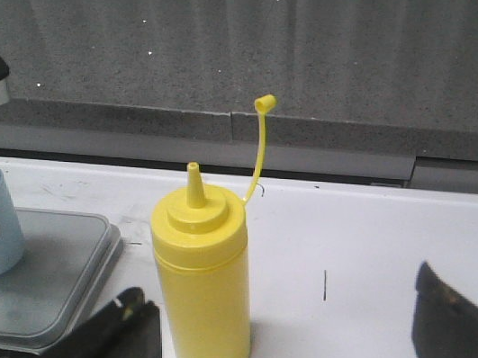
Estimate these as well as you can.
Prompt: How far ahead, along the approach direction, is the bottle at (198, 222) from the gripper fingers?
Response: approx. 14.2 cm

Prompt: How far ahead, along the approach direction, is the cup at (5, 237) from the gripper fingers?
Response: approx. 22.9 cm

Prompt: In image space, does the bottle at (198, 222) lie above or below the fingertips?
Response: above

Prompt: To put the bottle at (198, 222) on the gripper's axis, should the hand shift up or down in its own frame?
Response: down

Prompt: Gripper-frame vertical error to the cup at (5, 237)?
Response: down by 8.9 cm

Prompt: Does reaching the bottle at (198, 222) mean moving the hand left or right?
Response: left

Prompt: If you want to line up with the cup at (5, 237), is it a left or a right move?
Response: left

